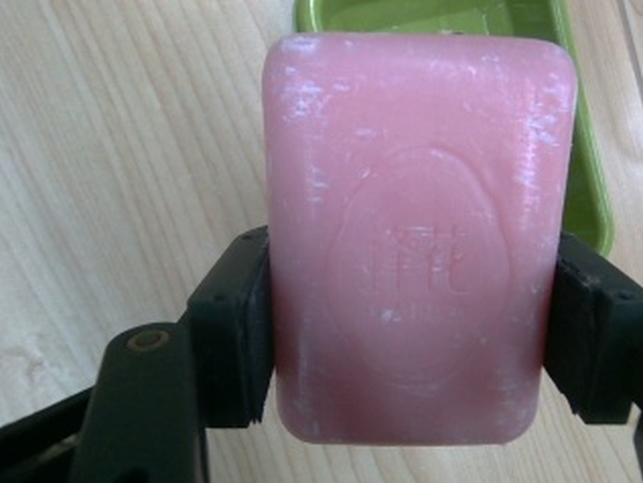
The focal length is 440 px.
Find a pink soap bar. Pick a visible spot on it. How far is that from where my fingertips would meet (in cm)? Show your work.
Where the fingertips would meet: at (411, 268), depth ≈ 11.2 cm
Pink soap bar: at (416, 122), depth ≈ 6.4 cm
Ahead = object depth - fingertip depth = 6.4 - 11.2 = -4.8 cm
Right of the fingertips ≈ -0.3 cm
Down from the fingertips ≈ -2.4 cm
Total distance = √(ahead² + right² + down²) = √((-4.8)² + (-0.3)² + (-2.4)²) = 5.4 cm
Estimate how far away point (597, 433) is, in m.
0.203
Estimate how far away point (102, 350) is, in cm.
15.8
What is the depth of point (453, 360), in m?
0.073
